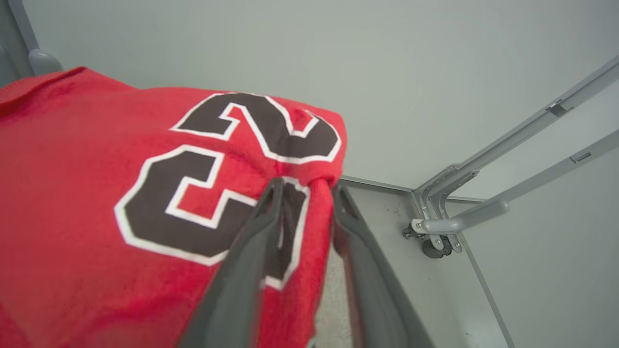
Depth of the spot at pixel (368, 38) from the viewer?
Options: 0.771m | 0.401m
0.401m
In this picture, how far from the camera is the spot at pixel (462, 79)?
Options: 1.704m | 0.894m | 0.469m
0.469m
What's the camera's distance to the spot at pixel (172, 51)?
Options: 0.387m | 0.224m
0.387m
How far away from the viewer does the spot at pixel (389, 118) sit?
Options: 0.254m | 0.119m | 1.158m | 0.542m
0.542m
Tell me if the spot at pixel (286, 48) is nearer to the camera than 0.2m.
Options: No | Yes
No
